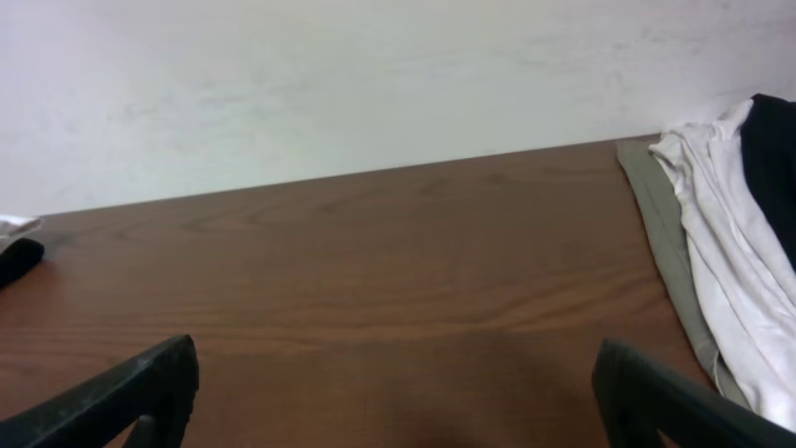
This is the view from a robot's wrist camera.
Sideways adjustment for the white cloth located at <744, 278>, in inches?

right 9.9

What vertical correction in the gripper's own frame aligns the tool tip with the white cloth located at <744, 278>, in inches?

down 3.3

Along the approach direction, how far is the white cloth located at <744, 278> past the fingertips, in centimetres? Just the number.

17.5

